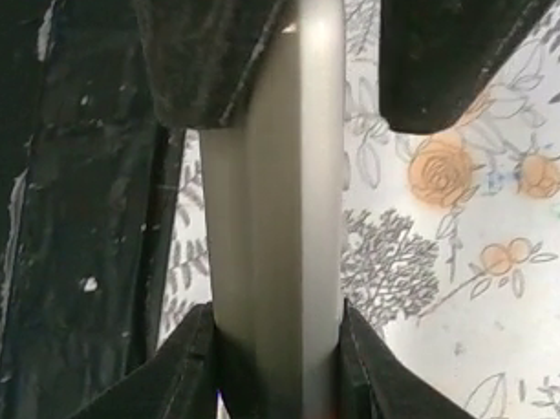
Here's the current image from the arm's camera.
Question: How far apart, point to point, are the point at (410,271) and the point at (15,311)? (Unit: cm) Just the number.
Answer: 18.0

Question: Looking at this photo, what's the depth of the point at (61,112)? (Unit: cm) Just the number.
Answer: 34.8

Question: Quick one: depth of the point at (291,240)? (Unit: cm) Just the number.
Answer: 10.4

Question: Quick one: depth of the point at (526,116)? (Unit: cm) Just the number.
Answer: 30.0

